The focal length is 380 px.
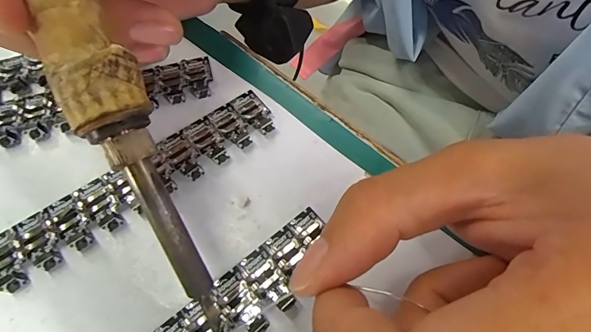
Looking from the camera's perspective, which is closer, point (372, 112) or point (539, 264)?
point (539, 264)

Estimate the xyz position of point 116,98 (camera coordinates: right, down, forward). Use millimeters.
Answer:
(-47, -18, 104)

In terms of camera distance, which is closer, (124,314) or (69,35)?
(69,35)

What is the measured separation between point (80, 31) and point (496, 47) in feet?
0.859

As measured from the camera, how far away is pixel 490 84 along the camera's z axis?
30.5cm

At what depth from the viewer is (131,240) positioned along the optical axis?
145mm

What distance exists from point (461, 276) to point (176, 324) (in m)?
0.092

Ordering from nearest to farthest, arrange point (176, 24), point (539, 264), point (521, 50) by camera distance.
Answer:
point (539, 264), point (176, 24), point (521, 50)

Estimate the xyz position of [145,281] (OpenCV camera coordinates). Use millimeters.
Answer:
(-51, 40, 138)

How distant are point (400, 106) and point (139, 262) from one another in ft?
0.970

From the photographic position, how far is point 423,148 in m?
0.363

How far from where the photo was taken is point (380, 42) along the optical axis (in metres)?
0.396

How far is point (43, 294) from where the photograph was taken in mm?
139

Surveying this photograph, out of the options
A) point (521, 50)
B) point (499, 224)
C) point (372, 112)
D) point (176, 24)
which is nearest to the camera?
point (499, 224)

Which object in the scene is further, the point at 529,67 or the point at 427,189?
the point at 529,67

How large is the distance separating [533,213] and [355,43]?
0.358 m

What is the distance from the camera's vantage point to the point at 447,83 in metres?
0.358

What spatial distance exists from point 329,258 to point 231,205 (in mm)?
59

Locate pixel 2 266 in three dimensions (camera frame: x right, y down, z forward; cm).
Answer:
(-9.8, 3.4, 14.0)

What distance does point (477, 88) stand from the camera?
1.053 ft

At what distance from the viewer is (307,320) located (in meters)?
0.131

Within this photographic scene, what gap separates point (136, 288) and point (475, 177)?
117 mm

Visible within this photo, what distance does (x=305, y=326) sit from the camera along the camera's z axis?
0.130 m
